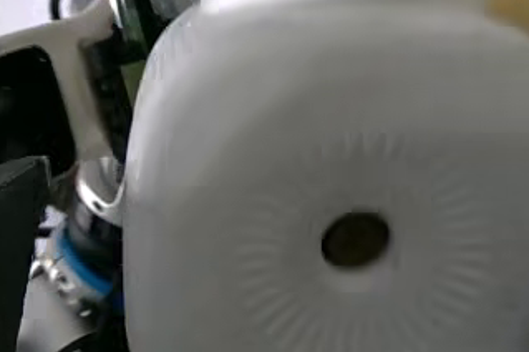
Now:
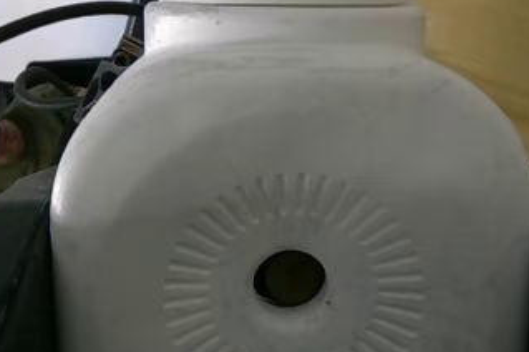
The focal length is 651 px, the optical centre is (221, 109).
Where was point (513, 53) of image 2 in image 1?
out of view
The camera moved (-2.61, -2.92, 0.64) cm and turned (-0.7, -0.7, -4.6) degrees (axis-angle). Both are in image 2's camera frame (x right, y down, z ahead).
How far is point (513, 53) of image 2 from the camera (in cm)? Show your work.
Same point in image 1: out of view, so can't triangulate
Depth: about 40.1 cm
